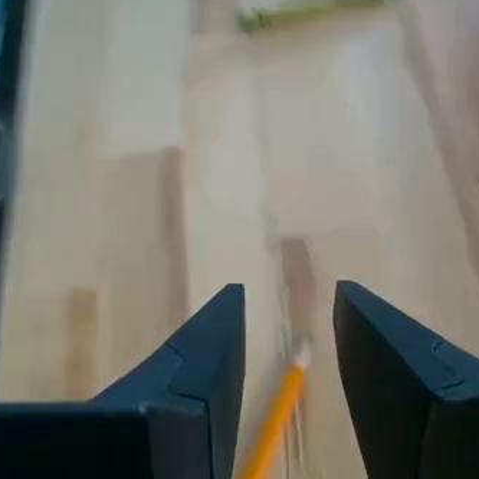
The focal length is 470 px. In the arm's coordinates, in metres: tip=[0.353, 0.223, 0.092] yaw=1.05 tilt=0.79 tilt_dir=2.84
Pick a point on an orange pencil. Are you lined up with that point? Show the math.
Orange pencil: at (294, 383)
Spot straight below the gripper: (316, 356)
Gap right in the picture ≈ -0.010 m
Gap up in the picture ≈ -0.011 m
Picture right, in the arm's axes = (cos(yaw), sin(yaw)) = (cos(1.05), sin(1.05)) = (0.498, 0.867)
Picture up, in the arm's axes = (-sin(yaw), cos(yaw)) = (-0.867, 0.498)
Move = gap right × picture right + gap up × picture up = -0.010 × (0.498, 0.867) + (-0.011) × (-0.867, 0.498) = (0.005, -0.014) m
Target = tip + move = (0.353, 0.223) + (0.005, -0.014) = (0.358, 0.209) m
Length of the move = √(0.005² + (-0.014)²) = 0.015 m
Lined up (within 0.02 m)? 0.015 < 0.02, so yes
